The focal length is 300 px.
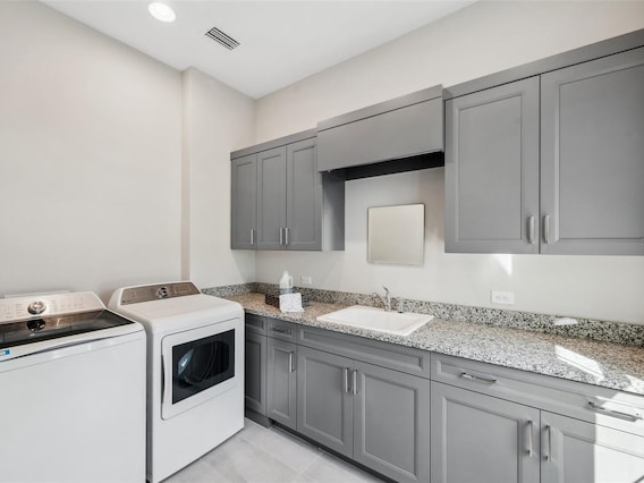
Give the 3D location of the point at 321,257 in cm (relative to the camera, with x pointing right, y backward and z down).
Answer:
(-1, -282, 16)

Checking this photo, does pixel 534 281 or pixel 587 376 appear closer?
pixel 587 376

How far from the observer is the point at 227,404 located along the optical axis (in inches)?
85.9

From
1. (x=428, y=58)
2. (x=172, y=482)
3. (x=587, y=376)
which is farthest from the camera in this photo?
(x=428, y=58)

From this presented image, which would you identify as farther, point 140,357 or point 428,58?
point 428,58

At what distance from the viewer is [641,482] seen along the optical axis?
1151mm

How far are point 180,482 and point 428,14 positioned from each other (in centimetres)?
353

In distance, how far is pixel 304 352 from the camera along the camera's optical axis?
6.95ft

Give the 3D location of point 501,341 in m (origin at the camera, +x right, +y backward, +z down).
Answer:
(0.97, -1.62, 0.54)

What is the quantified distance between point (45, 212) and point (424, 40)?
2985 mm

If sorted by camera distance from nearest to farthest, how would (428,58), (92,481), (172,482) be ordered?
1. (92,481)
2. (172,482)
3. (428,58)

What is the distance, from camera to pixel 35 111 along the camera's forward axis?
78.0 inches

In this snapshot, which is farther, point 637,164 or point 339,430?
point 339,430

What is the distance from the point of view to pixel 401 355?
1707 mm

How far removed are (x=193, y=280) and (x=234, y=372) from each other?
38.1 inches

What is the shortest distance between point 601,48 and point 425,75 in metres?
1.06

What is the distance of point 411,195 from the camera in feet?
7.50

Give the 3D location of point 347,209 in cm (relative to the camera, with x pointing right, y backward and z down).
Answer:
(22, -264, -28)

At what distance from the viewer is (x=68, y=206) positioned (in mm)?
2131

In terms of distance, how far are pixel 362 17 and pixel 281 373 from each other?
8.84 ft

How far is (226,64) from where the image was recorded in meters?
2.70

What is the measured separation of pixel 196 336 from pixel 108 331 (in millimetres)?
522

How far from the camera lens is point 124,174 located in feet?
7.95
